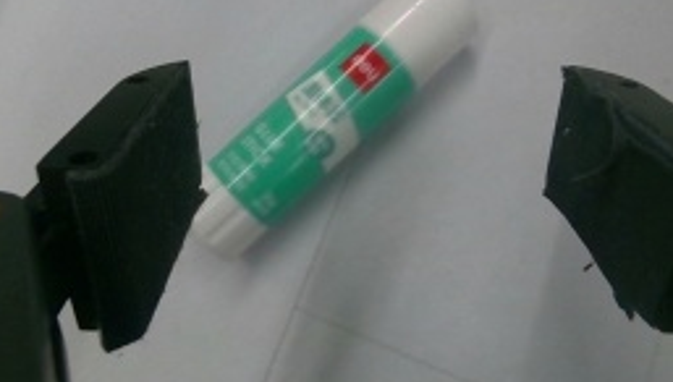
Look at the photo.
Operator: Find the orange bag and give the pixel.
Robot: Not visible.
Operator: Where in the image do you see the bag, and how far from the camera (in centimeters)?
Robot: Not in frame.
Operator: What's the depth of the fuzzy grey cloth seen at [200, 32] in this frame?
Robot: Not in the image.
